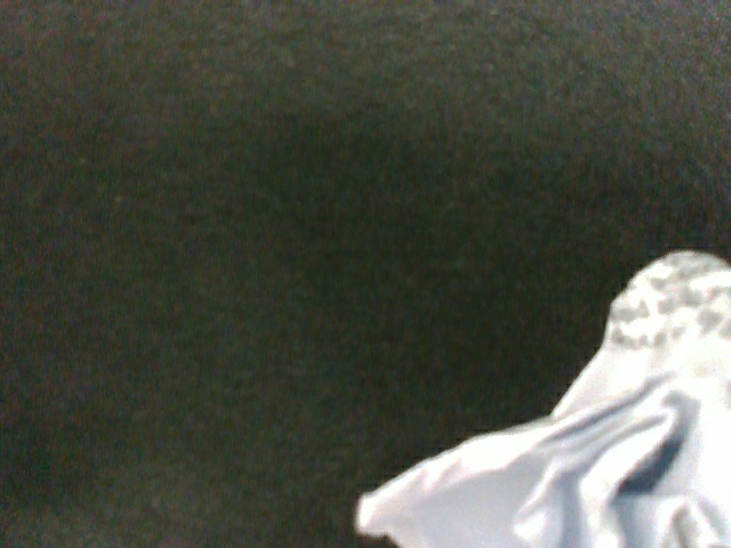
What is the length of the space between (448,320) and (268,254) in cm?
2.6

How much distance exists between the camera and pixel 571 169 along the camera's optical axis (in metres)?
0.095

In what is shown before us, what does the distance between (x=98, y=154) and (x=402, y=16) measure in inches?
1.80

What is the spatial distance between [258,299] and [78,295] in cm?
2.5

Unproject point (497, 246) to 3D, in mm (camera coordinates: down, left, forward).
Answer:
(-4, -18, 95)

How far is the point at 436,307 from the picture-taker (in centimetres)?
9.5

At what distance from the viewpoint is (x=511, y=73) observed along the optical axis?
0.311 ft

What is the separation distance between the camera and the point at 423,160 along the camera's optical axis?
0.095 meters

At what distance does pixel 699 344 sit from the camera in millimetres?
60

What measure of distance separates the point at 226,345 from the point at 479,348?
3.5cm

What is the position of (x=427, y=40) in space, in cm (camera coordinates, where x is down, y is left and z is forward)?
(-3.2, -0.8, 9.5)

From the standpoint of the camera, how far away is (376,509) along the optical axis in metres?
0.065

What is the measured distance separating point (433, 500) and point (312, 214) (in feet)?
0.147

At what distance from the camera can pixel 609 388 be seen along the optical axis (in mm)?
83

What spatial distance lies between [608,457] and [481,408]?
0.130ft

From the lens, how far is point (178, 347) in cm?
9.5

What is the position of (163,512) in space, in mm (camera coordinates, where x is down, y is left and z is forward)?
(32, 28, 95)

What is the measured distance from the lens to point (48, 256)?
96 millimetres
